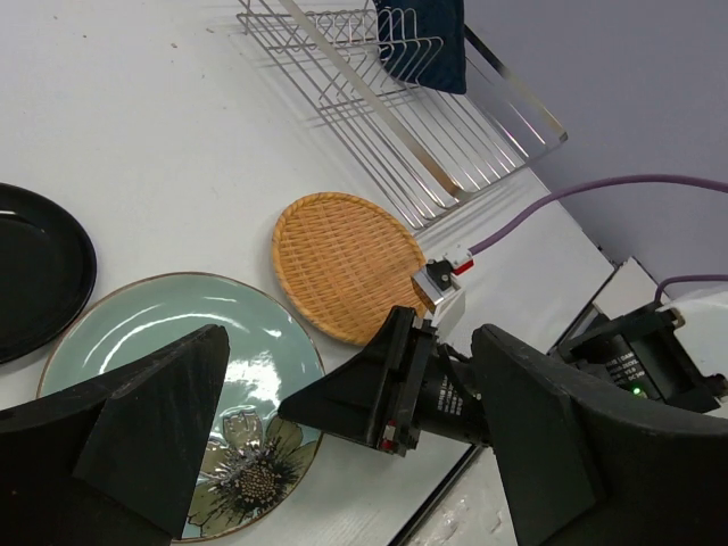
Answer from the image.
- the dish rack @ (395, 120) offset from gripper (L/R) (mm): 37 to the right
- required lateral move for the teal plate @ (258, 455): left
- fingertips to the teal plate @ (258, 455) along approach axis (mm): 24
- gap fingertips the glossy black plate @ (47, 249) (mm): 303
